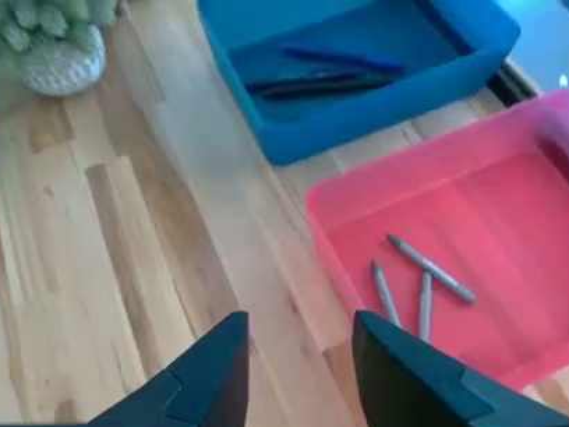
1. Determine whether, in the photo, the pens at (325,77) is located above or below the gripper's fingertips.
above
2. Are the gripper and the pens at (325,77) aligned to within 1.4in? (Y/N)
N
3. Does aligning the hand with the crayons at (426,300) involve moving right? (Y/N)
Y
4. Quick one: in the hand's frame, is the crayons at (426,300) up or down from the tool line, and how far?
105mm down
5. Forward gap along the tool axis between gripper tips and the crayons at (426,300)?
226mm
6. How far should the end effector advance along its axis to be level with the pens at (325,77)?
399mm
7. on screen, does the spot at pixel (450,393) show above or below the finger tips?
below
